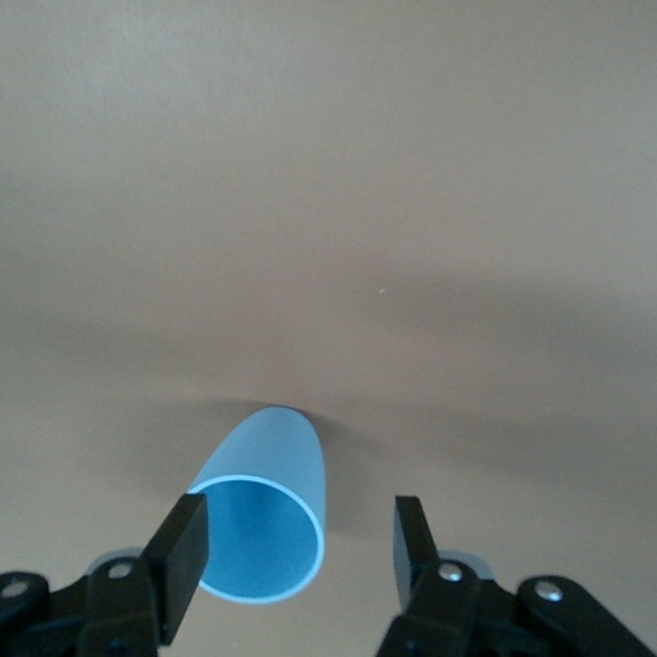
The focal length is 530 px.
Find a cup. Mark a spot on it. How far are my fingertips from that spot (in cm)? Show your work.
Where the fingertips would meet: at (303, 523), depth ≈ 16.4 cm
Cup: at (263, 478), depth ≈ 25.2 cm
Ahead = object depth - fingertip depth = 25.2 - 16.4 = 8.8 cm
Right of the fingertips ≈ -2.5 cm
Down from the fingertips ≈ 1.1 cm
Straight-line distance = √(ahead² + right² + down²) = √(8.8² + (-2.5)² + 1.1²) = 9.2 cm
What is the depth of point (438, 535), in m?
0.39
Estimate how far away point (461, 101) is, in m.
0.30
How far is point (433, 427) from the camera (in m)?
0.36
